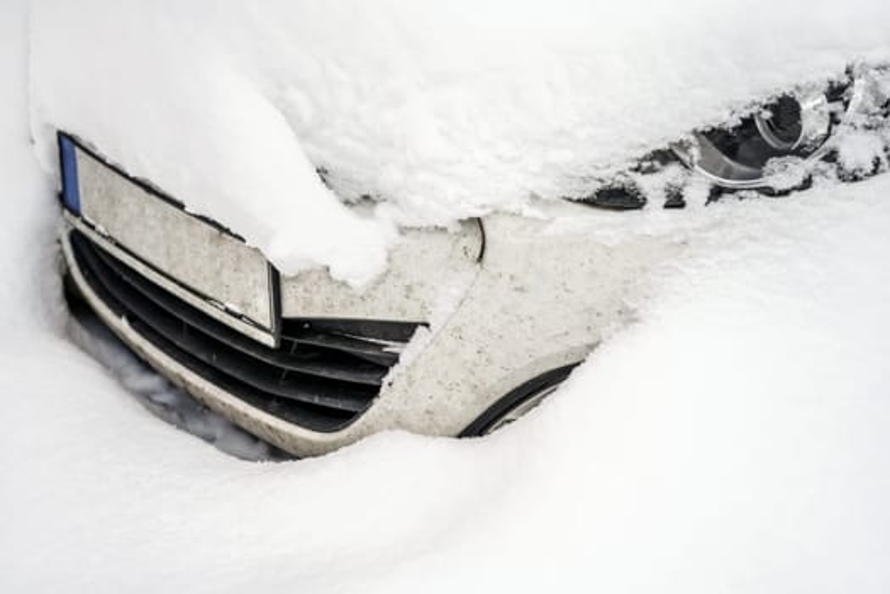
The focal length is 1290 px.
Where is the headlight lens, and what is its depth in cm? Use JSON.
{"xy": [762, 140], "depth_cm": 164.3}
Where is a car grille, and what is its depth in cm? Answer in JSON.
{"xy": [250, 367], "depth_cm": 207.4}
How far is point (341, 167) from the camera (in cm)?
178.7
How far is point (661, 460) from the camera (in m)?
1.644
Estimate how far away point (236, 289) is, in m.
1.960
